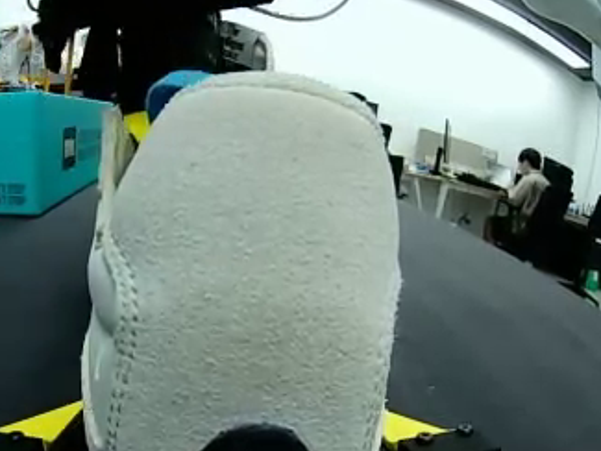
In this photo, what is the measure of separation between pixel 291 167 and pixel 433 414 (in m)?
0.160

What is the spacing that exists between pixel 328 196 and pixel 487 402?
7.27 inches

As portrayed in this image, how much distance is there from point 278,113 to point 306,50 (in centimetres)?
333.0

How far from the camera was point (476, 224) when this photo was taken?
342.1 centimetres

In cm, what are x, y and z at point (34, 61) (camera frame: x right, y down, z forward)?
(-214.1, -146.5, 252.5)

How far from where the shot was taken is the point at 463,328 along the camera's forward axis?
27.3cm

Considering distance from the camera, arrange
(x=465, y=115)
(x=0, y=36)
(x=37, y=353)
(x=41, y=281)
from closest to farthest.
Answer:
1. (x=37, y=353)
2. (x=41, y=281)
3. (x=0, y=36)
4. (x=465, y=115)

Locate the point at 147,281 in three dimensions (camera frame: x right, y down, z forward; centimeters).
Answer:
(-2.4, 0.9, 5.7)

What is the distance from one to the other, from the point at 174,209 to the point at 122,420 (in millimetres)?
36

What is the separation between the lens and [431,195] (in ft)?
10.628

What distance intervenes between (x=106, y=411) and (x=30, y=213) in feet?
1.287

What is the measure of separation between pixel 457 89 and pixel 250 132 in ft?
13.071

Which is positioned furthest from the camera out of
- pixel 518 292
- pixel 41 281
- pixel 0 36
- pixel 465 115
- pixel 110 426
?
pixel 465 115

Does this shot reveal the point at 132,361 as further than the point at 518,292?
No

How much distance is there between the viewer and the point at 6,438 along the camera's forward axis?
5.3 cm

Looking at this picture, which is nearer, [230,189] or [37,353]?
[230,189]

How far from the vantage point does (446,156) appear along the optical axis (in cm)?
333.2

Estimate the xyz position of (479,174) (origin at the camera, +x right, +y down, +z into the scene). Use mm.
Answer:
(1771, -516, 3530)

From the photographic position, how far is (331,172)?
0.064 m

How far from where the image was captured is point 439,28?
329.0cm

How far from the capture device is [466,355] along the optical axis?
0.231 metres

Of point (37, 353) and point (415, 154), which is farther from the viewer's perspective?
point (415, 154)

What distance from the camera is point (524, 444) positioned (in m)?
0.149
